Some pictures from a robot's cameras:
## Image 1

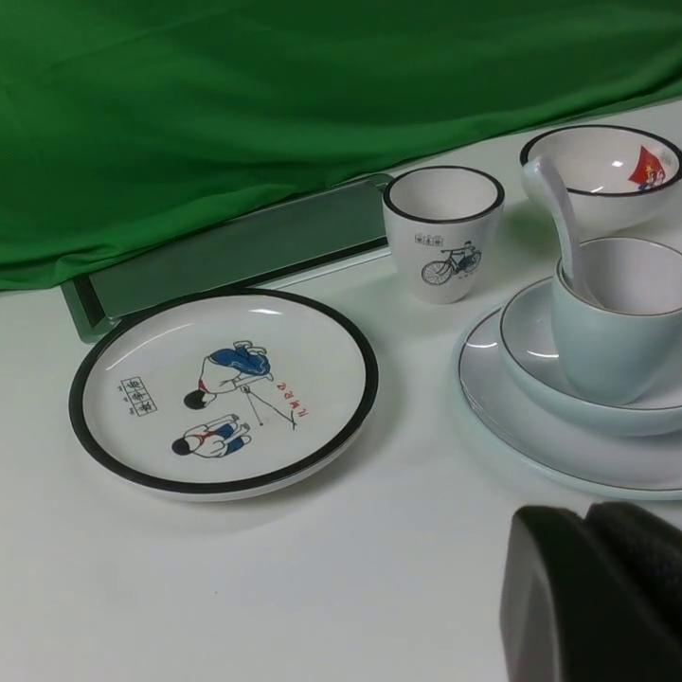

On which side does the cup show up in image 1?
Right
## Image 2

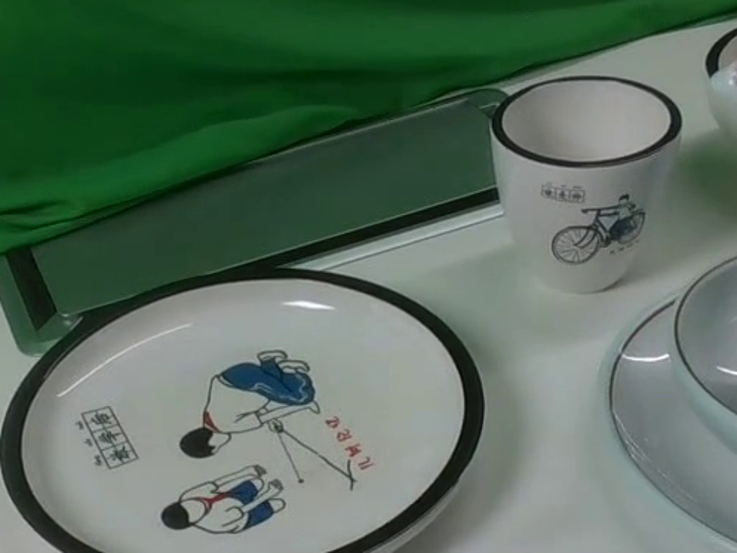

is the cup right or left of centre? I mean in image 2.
Right
